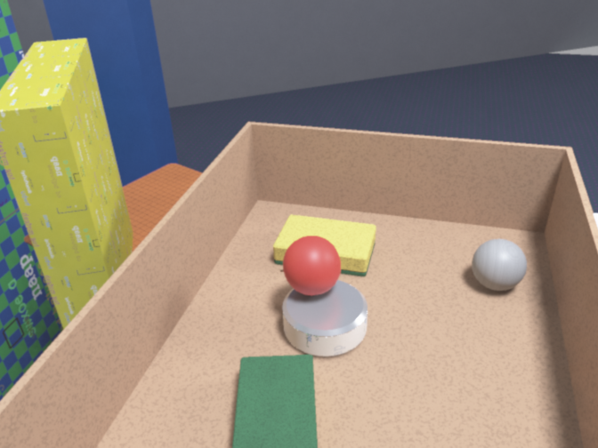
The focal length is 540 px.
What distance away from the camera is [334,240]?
64.5cm

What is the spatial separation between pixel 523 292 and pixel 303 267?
10.22 inches

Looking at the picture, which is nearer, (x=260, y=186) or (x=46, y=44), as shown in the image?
(x=46, y=44)

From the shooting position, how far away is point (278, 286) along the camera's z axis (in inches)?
24.44

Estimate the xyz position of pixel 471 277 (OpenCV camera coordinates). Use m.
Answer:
(0.197, 0.062, 0.623)

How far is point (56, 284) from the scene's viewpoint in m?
0.503

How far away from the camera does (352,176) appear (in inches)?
28.48

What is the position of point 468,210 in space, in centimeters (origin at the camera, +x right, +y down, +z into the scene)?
(22.0, -1.8, 70.5)

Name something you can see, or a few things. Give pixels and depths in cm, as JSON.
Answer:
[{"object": "can", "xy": [326, 320], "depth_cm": 52.2}, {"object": "ball", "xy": [499, 264], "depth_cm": 56.9}, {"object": "sponge", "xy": [339, 233], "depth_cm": 65.8}, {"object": "box", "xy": [63, 171], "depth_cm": 44.8}]

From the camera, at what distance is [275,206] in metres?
0.769

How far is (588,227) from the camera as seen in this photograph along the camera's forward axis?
1.639ft

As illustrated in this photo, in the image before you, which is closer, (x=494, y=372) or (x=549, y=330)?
(x=494, y=372)

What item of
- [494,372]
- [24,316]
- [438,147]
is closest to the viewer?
[494,372]

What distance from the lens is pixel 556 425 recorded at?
0.457m

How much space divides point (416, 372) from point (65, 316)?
13.30 inches

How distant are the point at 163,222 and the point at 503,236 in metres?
0.424

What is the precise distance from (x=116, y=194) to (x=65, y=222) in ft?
0.534

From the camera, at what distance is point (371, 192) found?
72.9 cm
